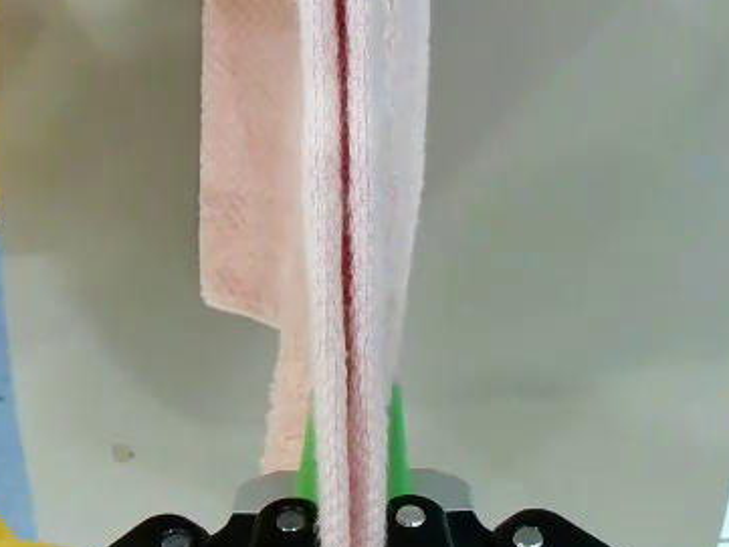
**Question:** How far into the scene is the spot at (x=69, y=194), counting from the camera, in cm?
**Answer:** Close to 53.9 cm.

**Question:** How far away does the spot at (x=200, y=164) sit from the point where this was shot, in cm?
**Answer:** It's 50.9 cm away.

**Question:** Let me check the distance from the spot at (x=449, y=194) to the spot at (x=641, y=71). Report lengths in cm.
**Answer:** ~16.0 cm

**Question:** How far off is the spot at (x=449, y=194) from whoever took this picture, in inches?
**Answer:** The spot at (x=449, y=194) sits about 19.8 in away.

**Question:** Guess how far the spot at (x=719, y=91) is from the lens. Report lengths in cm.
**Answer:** Approximately 46.3 cm.

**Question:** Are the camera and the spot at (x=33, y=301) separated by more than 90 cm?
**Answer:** no

